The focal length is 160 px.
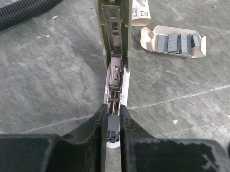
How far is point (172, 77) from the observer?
20.4 centimetres

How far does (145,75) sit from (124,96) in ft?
0.153

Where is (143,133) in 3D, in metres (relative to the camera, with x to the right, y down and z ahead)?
(0.014, 0.024, 0.077)

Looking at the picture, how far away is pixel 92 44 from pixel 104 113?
13.9 cm

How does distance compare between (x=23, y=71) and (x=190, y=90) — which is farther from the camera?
(x=23, y=71)

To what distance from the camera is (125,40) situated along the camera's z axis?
14.7cm

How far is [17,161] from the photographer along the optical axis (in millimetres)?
31

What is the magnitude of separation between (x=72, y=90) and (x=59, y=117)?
0.039m

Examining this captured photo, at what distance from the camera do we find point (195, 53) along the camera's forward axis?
7.60 inches

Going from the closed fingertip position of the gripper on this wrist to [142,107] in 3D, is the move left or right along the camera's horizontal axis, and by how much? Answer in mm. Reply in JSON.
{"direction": "right", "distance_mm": 35}

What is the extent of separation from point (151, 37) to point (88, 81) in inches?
4.13

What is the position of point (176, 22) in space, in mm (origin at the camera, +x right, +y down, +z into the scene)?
(87, -91, 216)

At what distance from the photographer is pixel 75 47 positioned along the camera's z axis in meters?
0.224

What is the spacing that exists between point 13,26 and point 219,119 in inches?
12.51

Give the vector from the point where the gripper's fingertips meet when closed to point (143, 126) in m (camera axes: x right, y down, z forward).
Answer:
(0.037, 0.033, 0.047)

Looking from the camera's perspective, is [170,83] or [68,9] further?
[68,9]

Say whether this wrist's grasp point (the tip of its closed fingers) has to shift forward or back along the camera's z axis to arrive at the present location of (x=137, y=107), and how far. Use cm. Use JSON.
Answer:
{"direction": "forward", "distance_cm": 5.2}

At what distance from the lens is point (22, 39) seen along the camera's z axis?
0.235 m

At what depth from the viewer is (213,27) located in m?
0.210

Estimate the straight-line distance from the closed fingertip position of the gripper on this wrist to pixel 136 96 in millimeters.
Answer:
62

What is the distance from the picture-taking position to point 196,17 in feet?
0.704

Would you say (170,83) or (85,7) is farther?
(85,7)

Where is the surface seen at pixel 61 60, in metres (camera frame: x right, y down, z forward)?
(-0.076, -0.036, 0.223)

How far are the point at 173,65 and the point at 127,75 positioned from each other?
0.070 meters

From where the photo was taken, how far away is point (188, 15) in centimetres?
21.6
